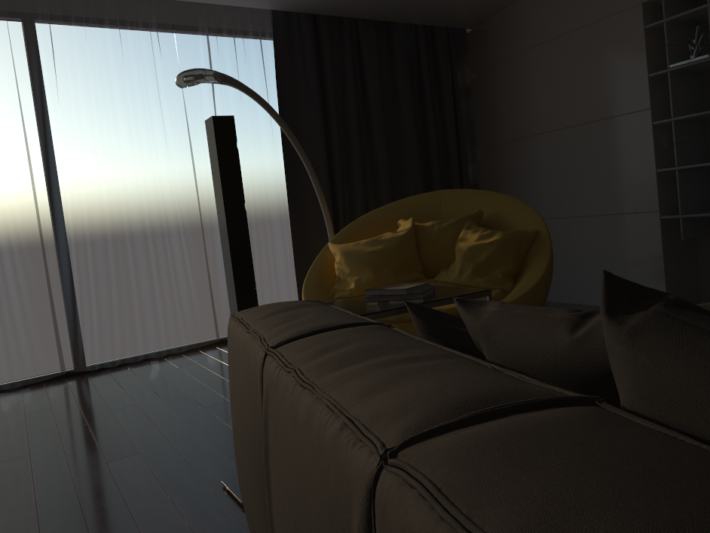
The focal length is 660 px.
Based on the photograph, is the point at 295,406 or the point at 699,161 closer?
the point at 295,406

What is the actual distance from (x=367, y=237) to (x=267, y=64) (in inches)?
83.1

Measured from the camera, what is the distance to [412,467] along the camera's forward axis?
24.2 inches

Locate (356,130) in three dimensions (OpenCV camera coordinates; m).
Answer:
(0.01, -1.15, 5.59)

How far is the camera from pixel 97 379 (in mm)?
4636

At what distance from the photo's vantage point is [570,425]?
1.97ft

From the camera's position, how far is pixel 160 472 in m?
2.65

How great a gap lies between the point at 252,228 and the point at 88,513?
131 inches

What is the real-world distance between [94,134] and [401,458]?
474cm

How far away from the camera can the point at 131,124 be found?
499 centimetres

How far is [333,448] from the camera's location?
0.80 m

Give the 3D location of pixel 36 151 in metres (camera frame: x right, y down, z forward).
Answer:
(-2.13, -0.78, 4.70)

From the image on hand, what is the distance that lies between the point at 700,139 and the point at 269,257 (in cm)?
340

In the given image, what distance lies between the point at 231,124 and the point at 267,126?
339 cm

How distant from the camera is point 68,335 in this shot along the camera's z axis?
190 inches

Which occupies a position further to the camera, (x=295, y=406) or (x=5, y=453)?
(x=5, y=453)

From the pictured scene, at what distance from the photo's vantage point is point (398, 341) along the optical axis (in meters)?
1.15

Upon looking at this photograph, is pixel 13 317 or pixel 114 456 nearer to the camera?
pixel 114 456

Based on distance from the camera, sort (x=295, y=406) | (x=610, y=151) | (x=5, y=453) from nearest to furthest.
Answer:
(x=295, y=406) < (x=5, y=453) < (x=610, y=151)

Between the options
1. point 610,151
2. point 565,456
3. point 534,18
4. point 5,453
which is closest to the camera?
point 565,456

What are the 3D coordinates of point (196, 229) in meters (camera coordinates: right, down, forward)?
(-1.22, -0.29, 5.28)

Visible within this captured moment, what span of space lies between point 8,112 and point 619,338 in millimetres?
4847

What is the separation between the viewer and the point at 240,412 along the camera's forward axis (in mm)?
1619
